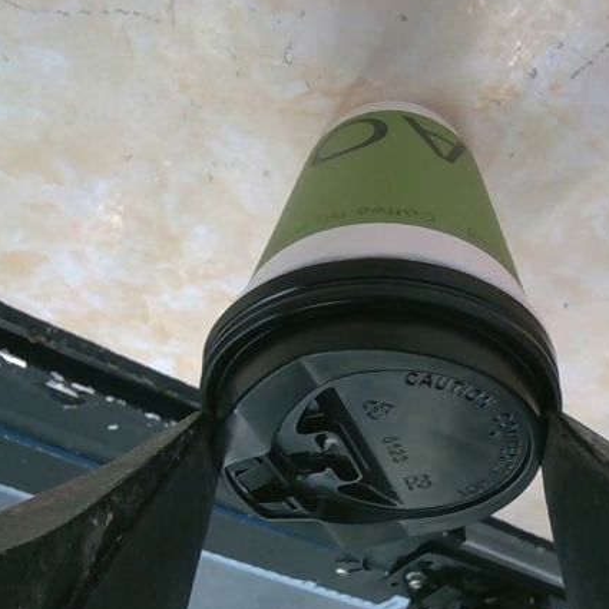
Please tell me the depth of the black lid at (381, 373) as seen from the camera. In mm, please. Roughly is fine. Digits only.
126
What gripper opening do I need for the black lid at (381, 373)? In mm, please. Roughly is fine. Digits only.
74
